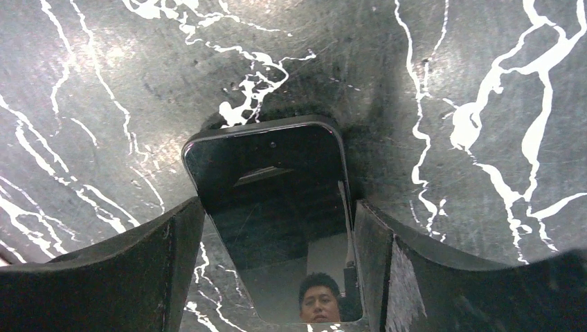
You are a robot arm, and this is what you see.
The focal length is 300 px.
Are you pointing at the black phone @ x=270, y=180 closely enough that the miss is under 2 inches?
yep
